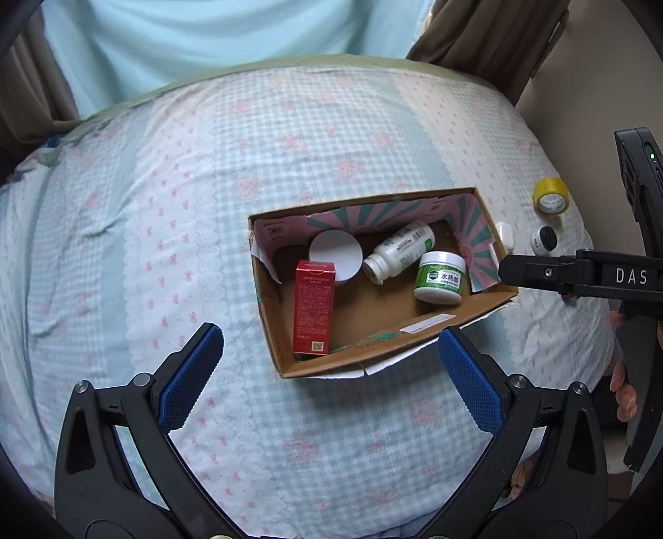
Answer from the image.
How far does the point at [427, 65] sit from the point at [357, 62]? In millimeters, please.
Approximately 249 mm
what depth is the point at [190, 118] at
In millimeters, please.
Approximately 416 mm
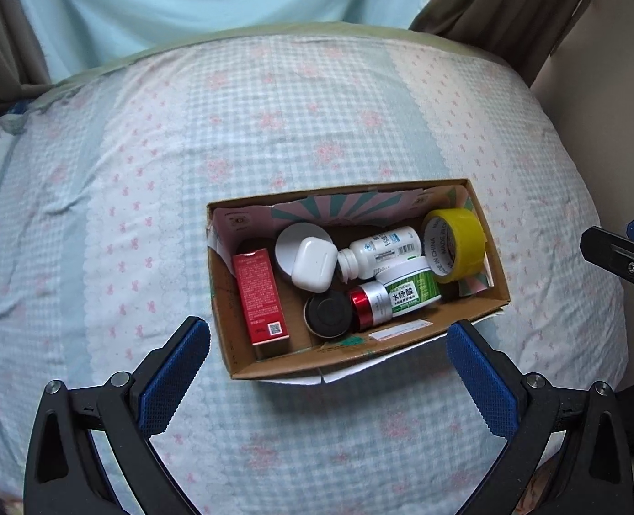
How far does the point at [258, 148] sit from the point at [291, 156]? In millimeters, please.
Approximately 53 mm
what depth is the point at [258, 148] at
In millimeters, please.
Approximately 390 mm
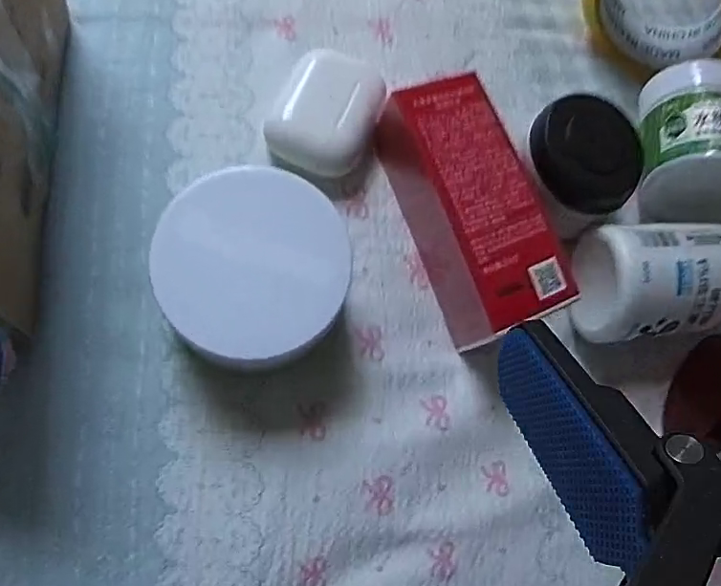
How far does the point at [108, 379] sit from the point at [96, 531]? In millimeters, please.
Approximately 58 mm
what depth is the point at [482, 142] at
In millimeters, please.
Approximately 217 mm
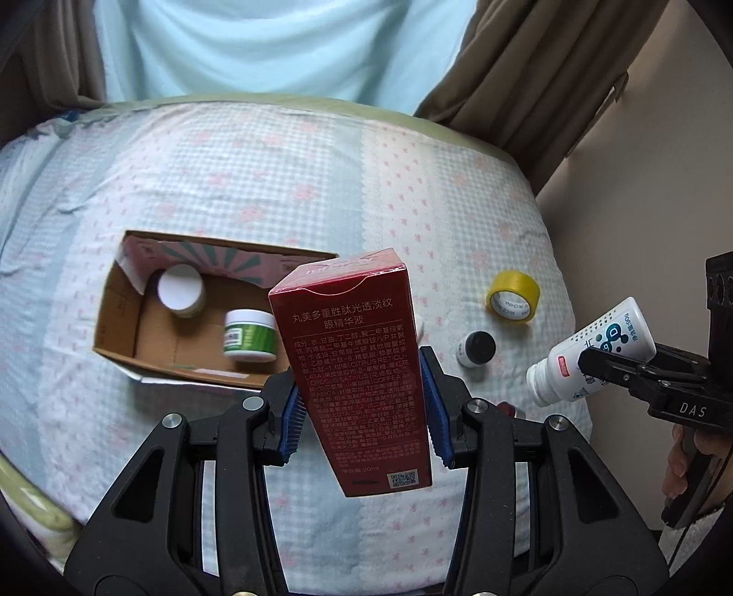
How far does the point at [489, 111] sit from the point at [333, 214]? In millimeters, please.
Approximately 574 mm
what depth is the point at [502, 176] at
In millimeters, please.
Approximately 651 mm
